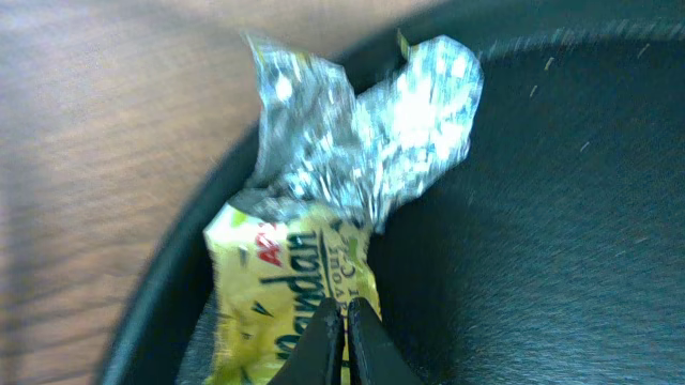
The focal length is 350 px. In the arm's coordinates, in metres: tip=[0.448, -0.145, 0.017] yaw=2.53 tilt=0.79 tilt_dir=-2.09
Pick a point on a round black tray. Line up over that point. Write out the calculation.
Round black tray: pixel (527, 261)
Spot straight below the gripper: (347, 315)
Offset right in the picture ≈ 0.059 m
Offset up in the picture ≈ 0.017 m
Picture right, in the arm's axes = (cos(yaw), sin(yaw)) = (cos(2.53), sin(2.53)) = (-0.819, 0.574)
Picture up, in the arm's axes = (-sin(yaw), cos(yaw)) = (-0.574, -0.819)
Move = offset right × picture right + offset up × picture up = 0.059 × (-0.819, 0.574) + 0.017 × (-0.574, -0.819) = (-0.058, 0.020) m
Target = tip + move = (0.448, -0.145) + (-0.058, 0.020) = (0.390, -0.125) m
Length of the move = √((-0.058)² + 0.020²) = 0.061 m
Already lined up (within 0.02 m)? 0.061 ≥ 0.02, so no
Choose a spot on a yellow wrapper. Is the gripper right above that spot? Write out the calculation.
Yellow wrapper: pixel (291, 263)
Spot straight below the gripper: (347, 315)
Offset right in the picture ≈ -0.015 m
Offset up in the picture ≈ 0.014 m
Picture right, in the arm's axes = (cos(yaw), sin(yaw)) = (cos(2.53), sin(2.53)) = (-0.819, 0.574)
Picture up, in the arm's axes = (-sin(yaw), cos(yaw)) = (-0.574, -0.819)
Move = offset right × picture right + offset up × picture up = -0.015 × (-0.819, 0.574) + 0.014 × (-0.574, -0.819) = (0.004, -0.020) m
Target = tip + move = (0.448, -0.145) + (0.004, -0.020) = (0.452, -0.165) m
Length of the move = √(0.004² + (-0.020)²) = 0.02040 m
Lined up (within 0.02 m)? 0.02040 ≥ 0.02, so no
